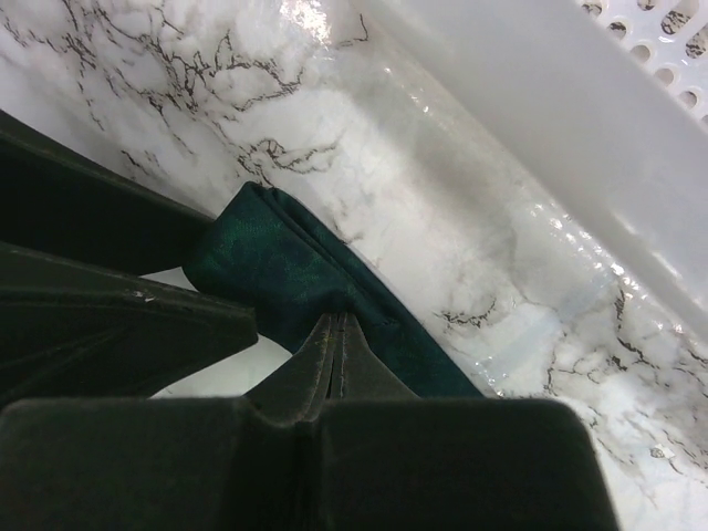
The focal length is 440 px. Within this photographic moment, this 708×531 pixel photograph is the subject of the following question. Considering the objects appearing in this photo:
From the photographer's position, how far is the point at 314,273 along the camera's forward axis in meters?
0.147

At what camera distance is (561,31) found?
12.9 centimetres

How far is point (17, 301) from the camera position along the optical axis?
0.273 feet

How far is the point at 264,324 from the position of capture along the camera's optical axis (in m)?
0.154

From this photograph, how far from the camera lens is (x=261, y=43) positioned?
0.145 meters

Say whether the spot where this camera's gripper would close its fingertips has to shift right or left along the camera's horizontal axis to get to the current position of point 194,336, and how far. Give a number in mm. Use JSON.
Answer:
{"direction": "left", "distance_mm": 36}

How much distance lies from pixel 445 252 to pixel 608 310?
0.058m

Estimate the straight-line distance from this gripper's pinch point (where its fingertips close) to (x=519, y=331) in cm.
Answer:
6.3

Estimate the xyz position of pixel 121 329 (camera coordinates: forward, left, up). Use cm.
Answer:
(10.0, 5.5, -1.4)

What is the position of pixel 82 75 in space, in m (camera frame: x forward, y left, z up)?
(0.157, 0.100, 0.070)

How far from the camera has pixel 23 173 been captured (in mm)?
114

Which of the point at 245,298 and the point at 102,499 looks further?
the point at 245,298

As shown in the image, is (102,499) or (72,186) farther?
(72,186)

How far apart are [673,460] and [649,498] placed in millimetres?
17

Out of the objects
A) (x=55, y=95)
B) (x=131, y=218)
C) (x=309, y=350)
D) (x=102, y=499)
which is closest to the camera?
(x=102, y=499)

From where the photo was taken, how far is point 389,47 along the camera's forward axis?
0.454 ft

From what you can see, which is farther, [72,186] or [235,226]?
[235,226]

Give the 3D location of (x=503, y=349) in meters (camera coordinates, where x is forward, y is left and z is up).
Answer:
(0.154, -0.052, -0.029)

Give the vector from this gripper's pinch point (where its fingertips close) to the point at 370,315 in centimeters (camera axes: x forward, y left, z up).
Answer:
(0.1, -1.1, 0.3)

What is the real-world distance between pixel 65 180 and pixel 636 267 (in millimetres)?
176

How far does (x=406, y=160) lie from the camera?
14.5cm

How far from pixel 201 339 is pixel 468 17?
124 millimetres

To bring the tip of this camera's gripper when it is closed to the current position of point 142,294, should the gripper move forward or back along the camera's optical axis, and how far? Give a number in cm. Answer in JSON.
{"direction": "back", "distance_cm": 4.9}

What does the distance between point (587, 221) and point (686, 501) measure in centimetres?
10.9

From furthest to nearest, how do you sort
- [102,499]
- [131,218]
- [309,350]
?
[131,218], [309,350], [102,499]

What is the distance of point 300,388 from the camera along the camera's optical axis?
0.277 feet

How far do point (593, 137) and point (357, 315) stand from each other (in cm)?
9.4
